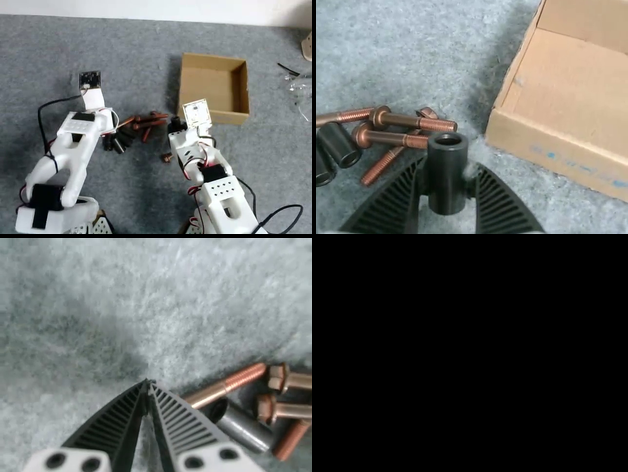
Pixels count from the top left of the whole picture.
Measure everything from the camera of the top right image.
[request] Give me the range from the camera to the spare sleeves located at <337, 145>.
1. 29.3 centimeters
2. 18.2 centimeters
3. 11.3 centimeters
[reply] 2
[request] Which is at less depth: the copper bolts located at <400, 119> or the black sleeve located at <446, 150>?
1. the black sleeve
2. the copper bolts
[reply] 1
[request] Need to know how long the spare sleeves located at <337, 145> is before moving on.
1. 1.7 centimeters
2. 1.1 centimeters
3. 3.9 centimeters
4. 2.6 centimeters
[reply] 3
